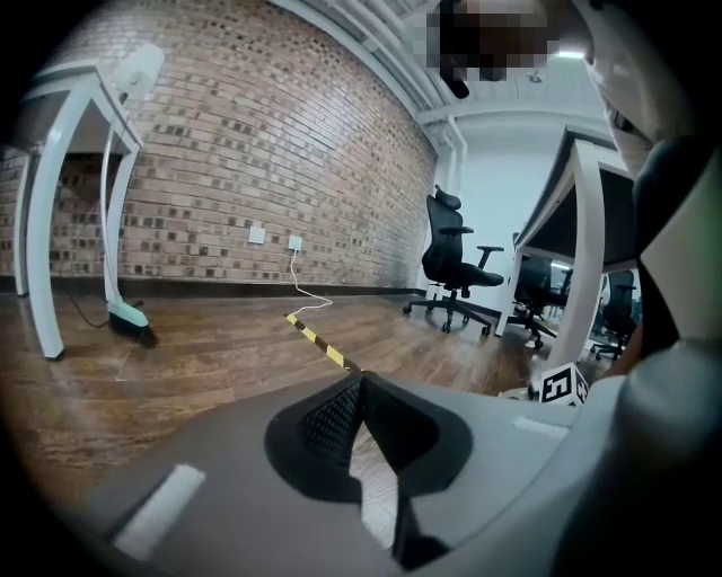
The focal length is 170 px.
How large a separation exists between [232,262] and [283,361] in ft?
2.319

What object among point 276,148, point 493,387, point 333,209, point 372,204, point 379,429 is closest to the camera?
point 379,429

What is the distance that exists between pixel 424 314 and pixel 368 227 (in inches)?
36.97

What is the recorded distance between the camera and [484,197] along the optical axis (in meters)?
1.805

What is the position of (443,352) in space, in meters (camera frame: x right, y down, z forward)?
(0.391, 0.301, 0.727)

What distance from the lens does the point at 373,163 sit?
1.378 metres

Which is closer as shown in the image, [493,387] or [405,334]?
[493,387]

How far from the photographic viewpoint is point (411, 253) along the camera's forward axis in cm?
222.7

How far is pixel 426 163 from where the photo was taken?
203.1 centimetres

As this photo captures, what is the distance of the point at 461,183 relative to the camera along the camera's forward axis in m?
1.823

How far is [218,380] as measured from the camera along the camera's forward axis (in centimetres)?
31.1

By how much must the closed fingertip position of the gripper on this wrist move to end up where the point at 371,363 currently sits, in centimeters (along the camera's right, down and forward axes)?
(3.0, 20.4, 44.4)

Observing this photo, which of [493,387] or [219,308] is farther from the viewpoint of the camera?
[219,308]

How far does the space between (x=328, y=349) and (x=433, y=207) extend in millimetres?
1343

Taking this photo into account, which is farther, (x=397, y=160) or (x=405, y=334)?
(x=397, y=160)

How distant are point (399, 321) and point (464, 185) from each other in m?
2.222

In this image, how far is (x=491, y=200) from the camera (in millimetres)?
1753

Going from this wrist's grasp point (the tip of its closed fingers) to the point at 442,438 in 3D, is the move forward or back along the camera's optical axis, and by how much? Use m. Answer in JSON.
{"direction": "back", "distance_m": 0.060}

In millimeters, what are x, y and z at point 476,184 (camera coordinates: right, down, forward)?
(1584, -1428, 1848)

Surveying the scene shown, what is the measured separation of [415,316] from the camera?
4.264 feet

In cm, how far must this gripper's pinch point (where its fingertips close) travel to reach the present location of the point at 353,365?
45.9

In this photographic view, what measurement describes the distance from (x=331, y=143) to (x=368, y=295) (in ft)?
4.552

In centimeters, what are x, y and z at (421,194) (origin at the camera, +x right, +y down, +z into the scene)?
(82.9, -129.0, 208.5)

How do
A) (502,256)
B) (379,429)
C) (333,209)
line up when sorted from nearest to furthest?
(379,429), (333,209), (502,256)

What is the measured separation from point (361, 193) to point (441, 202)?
724mm

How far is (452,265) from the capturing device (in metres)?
1.100

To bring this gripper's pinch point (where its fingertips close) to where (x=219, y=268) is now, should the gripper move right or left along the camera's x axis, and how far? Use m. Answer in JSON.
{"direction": "left", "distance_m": 0.783}
